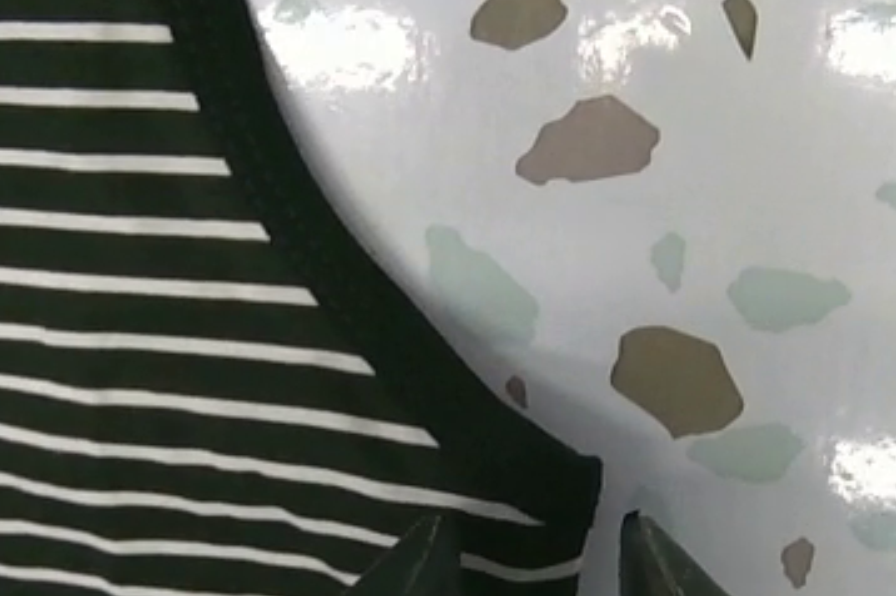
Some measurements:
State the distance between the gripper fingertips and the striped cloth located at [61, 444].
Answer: Roughly 8.7cm
